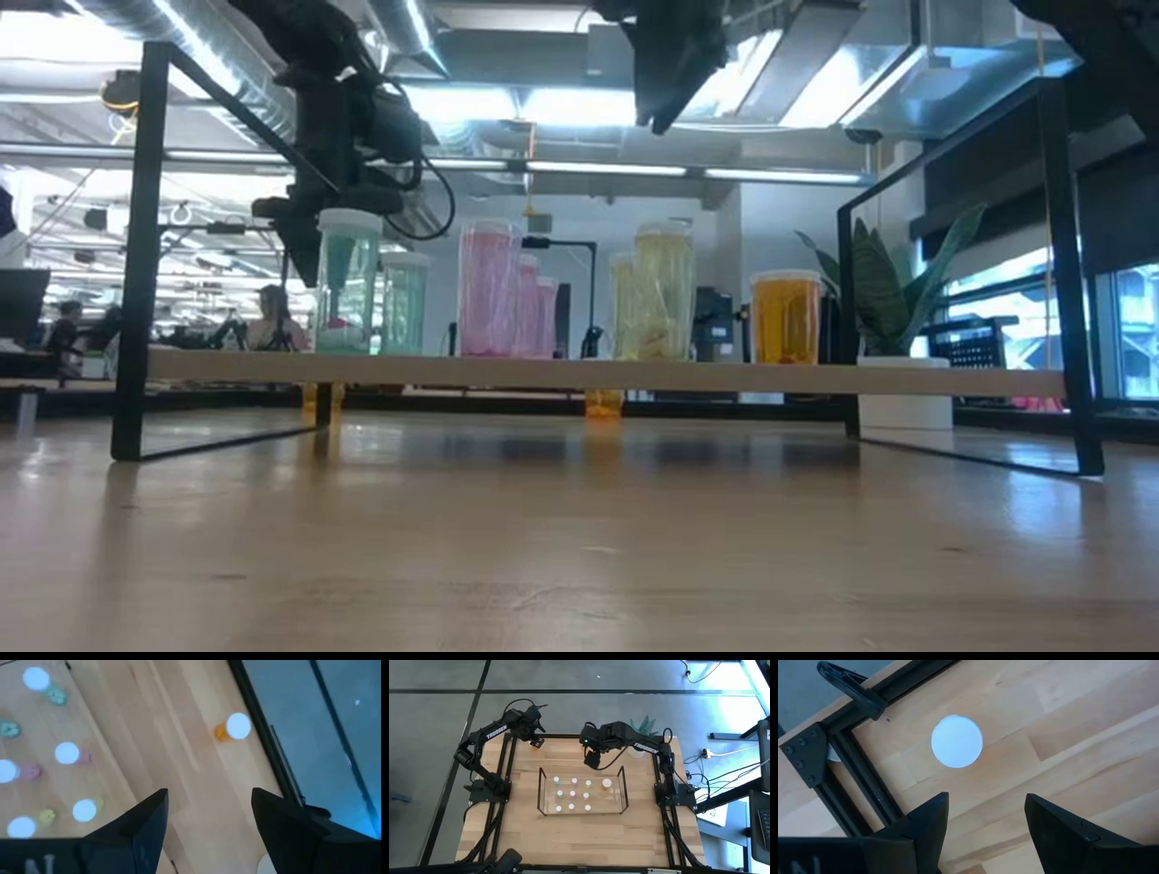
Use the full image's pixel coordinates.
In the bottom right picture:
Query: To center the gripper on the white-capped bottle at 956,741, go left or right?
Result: Left
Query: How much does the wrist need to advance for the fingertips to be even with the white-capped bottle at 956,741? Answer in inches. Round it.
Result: 3 in
